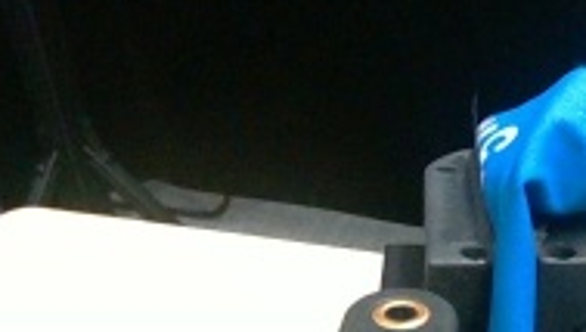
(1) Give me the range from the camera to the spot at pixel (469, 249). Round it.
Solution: roughly 0.08 m
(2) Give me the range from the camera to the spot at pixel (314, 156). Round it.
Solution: roughly 1.50 m
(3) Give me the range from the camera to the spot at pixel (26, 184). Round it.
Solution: roughly 1.62 m
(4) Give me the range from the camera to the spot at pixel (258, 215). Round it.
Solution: roughly 1.81 m
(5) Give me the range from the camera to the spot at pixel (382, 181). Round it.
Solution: roughly 1.44 m
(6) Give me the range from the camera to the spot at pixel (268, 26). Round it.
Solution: roughly 1.39 m
